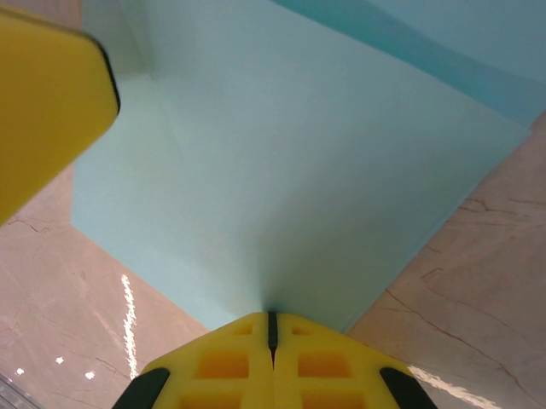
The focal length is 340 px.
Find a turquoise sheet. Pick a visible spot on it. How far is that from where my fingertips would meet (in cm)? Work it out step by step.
Where the fingertips would meet: pixel (274, 331), depth ≈ 9.3 cm
Turquoise sheet: pixel (279, 164), depth ≈ 7.2 cm
Forward = object depth − fingertip depth = 7.2 − 9.3 = -2.1 cm
Right of the fingertips ≈ 0.1 cm
Down from the fingertips ≈ -4.4 cm
Distance = √(forward² + right² + down²) = √((-2.1)² + 0.1² + (-4.4)²) = 4.9 cm
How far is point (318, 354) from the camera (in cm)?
7.1
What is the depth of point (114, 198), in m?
0.102
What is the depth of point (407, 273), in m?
0.070
